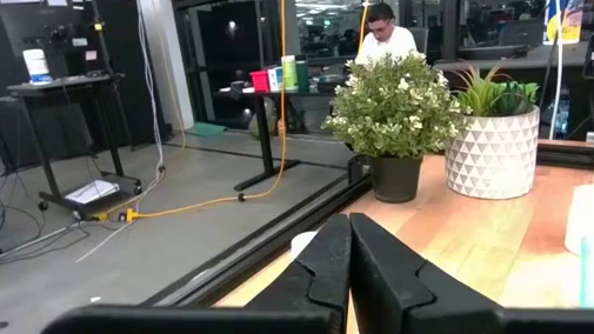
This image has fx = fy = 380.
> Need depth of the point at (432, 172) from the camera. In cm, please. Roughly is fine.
70
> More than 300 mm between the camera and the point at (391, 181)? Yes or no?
Yes
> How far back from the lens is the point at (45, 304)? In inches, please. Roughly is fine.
83
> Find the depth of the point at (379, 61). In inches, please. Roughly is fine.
21
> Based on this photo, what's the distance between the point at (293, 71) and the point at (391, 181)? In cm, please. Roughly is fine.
226
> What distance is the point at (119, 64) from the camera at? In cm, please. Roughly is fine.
454
